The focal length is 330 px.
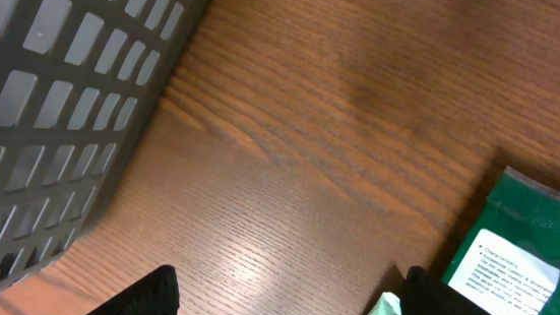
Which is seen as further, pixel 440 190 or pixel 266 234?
pixel 266 234

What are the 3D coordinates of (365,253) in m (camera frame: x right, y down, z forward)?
(0.068, 0.077, 0.260)

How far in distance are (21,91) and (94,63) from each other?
41mm

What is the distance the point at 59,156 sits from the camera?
0.630 feet

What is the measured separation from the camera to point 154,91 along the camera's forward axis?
26.7cm

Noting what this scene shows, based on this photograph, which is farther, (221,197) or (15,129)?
(221,197)

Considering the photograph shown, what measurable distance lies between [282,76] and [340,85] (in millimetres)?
48

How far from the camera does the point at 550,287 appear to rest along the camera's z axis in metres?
0.197

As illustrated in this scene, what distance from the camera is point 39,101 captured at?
0.518 feet

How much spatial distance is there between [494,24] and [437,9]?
0.141 feet

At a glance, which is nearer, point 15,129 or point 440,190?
point 15,129

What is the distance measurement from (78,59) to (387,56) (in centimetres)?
20.8

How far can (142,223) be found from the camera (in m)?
0.294

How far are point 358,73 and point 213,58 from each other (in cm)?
12.0

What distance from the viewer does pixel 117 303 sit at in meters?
0.070

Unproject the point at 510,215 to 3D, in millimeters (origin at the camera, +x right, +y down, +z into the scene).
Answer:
(153, 39, 213)

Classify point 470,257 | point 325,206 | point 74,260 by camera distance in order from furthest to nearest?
point 74,260 > point 325,206 > point 470,257

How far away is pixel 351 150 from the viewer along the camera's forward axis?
0.262 metres

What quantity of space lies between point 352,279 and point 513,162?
0.499ft

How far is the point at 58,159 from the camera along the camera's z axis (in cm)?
19.2

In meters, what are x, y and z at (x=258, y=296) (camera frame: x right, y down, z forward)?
(-0.018, 0.117, 0.276)

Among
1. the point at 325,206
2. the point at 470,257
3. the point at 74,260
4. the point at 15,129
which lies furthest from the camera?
the point at 74,260

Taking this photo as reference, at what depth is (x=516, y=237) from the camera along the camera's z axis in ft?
0.684
